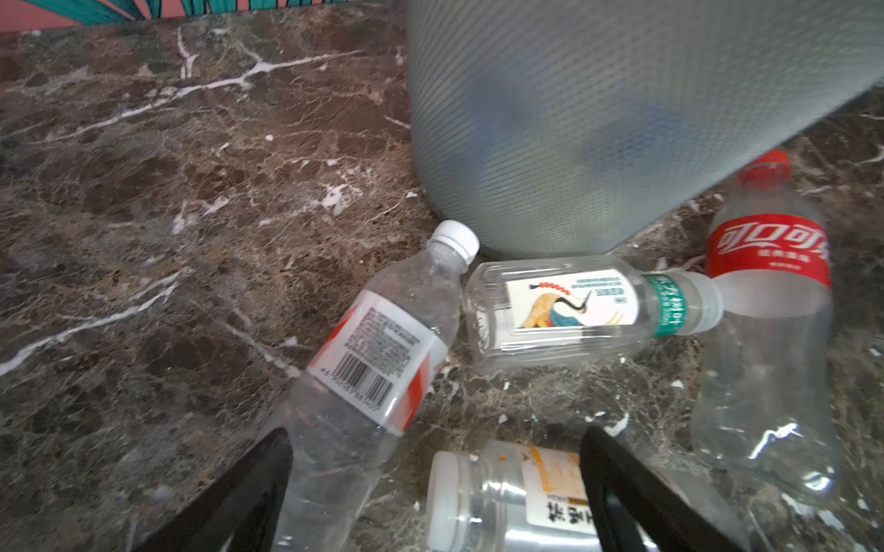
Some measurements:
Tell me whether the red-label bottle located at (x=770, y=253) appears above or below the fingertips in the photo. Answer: Above.
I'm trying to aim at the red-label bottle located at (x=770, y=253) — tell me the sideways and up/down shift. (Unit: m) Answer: Right by 0.228 m / up by 0.002 m.
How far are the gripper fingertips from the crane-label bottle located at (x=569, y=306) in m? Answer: Approximately 0.116 m.
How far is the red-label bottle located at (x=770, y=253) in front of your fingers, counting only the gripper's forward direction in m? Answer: Approximately 0.124 m.
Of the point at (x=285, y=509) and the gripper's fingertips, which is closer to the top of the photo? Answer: The gripper's fingertips.
